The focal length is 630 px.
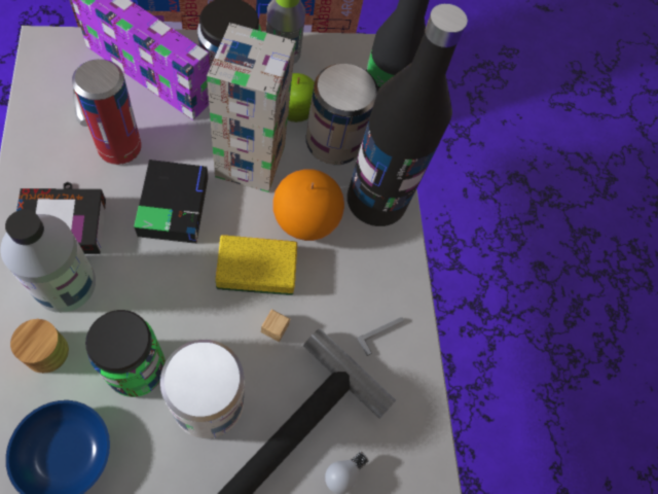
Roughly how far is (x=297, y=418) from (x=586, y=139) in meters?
1.433

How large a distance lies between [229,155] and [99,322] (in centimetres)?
24.7

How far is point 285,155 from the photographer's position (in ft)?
2.602

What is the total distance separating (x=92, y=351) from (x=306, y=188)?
27.9 centimetres

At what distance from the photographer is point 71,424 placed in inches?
24.58

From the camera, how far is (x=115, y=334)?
0.563 meters

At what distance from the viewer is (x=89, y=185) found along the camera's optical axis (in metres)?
0.742

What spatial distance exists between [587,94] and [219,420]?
5.383 feet

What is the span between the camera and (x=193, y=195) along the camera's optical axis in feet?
2.374

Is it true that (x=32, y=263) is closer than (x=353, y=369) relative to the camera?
Yes

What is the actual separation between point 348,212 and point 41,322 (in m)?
0.364

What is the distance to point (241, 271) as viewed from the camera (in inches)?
27.23

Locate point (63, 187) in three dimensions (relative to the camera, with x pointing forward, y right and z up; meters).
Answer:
(0.731, -0.313, 0.070)

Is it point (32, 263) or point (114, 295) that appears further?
point (114, 295)

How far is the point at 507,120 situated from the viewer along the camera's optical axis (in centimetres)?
176.3

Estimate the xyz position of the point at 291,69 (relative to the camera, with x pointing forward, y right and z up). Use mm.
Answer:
(655, -39, 185)

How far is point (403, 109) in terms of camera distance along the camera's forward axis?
0.584 meters

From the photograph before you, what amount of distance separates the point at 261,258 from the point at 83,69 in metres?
0.273

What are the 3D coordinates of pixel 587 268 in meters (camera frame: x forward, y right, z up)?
(1.598, 0.645, -0.053)

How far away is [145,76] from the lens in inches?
30.96
